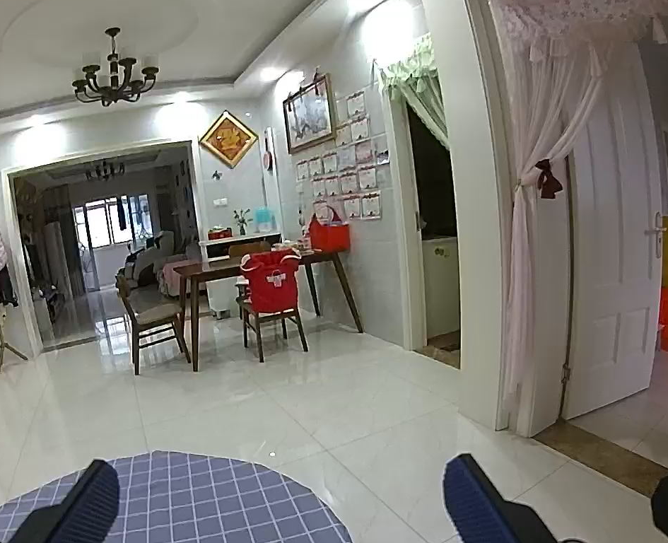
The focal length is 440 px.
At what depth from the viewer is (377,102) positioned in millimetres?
2976

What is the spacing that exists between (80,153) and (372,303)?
3.40 meters

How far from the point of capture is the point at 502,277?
178.4 centimetres

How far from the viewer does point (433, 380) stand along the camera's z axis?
2569mm

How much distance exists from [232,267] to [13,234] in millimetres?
2591

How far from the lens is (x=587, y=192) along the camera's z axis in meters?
1.75

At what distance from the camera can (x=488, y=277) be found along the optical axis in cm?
186.1

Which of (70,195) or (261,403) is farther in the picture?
(70,195)

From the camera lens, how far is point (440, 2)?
1738mm

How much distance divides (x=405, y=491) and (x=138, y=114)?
4.50 meters

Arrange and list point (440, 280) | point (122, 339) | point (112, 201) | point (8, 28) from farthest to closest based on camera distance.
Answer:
point (112, 201) → point (122, 339) → point (440, 280) → point (8, 28)

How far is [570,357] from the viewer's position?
6.110 feet

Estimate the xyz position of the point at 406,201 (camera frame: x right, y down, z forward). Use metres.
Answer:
(0.512, -0.498, 3.001)

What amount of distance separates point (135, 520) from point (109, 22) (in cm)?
321.5

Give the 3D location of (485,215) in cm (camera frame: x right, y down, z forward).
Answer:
(66.4, -25.8, 182.7)

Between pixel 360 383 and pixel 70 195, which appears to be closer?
pixel 360 383

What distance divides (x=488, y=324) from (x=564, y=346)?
40.8 cm

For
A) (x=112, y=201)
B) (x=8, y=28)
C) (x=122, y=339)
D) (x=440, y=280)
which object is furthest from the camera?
(x=112, y=201)

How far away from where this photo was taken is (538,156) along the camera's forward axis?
60.39 inches

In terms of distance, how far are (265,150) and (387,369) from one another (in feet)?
10.21

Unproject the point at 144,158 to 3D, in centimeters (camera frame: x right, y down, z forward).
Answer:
(-226.7, -147.3, 489.1)

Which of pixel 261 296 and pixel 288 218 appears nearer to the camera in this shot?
pixel 261 296

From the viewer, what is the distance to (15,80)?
8.903 ft
